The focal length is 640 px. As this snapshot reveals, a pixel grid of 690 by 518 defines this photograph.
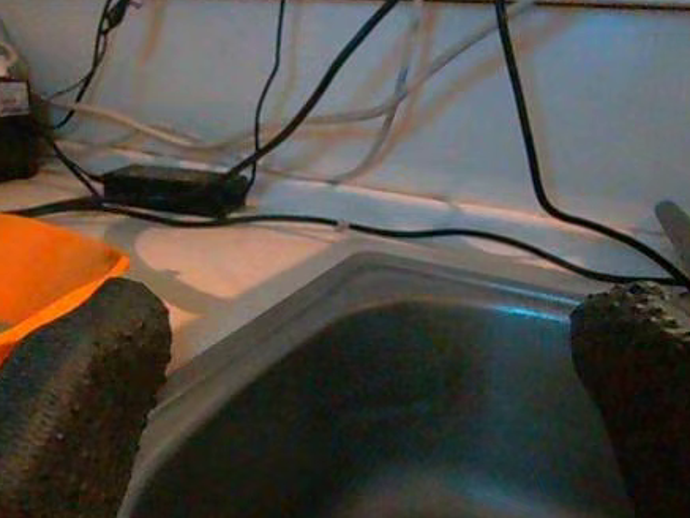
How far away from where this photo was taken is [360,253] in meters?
0.52

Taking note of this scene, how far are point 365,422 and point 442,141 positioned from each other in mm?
239

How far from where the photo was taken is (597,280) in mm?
491

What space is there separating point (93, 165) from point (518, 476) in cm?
52.1

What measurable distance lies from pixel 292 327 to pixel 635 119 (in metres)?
0.29

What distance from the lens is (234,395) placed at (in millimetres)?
324

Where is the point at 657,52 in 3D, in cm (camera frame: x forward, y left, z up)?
(44.1, -21.5, 14.2)

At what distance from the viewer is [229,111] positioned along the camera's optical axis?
600mm

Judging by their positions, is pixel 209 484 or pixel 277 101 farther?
pixel 277 101

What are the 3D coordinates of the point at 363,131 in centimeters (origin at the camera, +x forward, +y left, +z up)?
(55.8, -1.6, 11.1)

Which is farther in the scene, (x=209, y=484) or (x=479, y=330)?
(x=479, y=330)

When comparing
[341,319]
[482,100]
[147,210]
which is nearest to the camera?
[341,319]

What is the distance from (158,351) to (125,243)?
44.8 cm

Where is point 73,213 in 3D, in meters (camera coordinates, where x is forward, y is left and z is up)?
(0.565, 0.244, 0.041)

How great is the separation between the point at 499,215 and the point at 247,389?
28.4 centimetres

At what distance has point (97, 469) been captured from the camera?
71mm

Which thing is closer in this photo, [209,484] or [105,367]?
[105,367]

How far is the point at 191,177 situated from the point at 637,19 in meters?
0.39

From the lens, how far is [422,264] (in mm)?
499

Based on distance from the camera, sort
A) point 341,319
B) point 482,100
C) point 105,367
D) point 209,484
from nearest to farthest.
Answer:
point 105,367 → point 209,484 → point 341,319 → point 482,100

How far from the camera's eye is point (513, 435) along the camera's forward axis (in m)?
0.47

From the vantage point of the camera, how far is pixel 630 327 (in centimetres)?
8.7

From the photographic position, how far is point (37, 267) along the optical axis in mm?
332
